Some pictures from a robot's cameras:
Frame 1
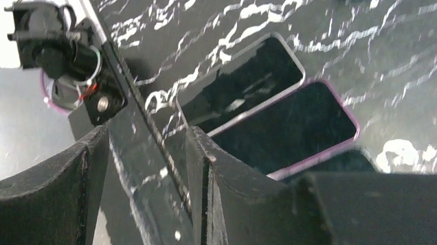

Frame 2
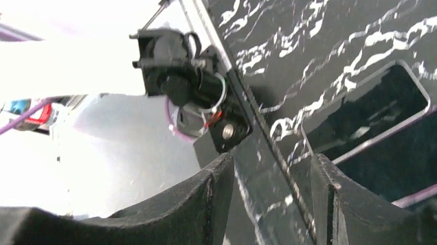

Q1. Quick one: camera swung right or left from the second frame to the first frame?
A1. right

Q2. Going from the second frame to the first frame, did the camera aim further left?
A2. no

